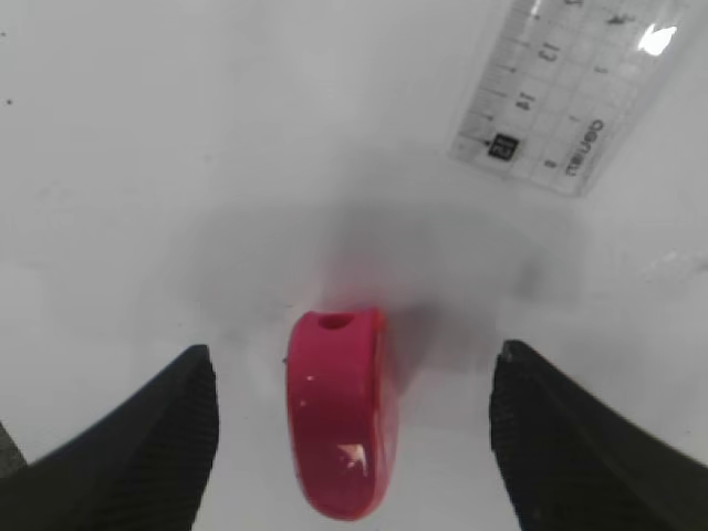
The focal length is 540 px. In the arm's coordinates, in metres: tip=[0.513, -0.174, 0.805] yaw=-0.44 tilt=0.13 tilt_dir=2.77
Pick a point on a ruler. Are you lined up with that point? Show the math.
Ruler: pixel (573, 63)
Where the gripper would land: (350, 358)
Offset right in the image ≈ 0.042 m
Offset up in the image ≈ 0.061 m
Image right, in the arm's axes = (cos(yaw), sin(yaw)) = (cos(-0.44), sin(-0.44)) = (0.905, -0.426)
Image up, in the arm's axes = (-sin(yaw), cos(yaw)) = (0.426, 0.905)
Move = offset right · image right + offset up · image up = 0.042 · (0.905, -0.426) + 0.061 · (0.426, 0.905) = (0.064, 0.037) m
Target = tip + move = (0.513, -0.174) + (0.064, 0.037) = (0.577, -0.137) m
Distance to move = √(0.064² + 0.037²) = 0.074 m
Lined up (within 0.02 m)? 0.074 ≥ 0.02, so no
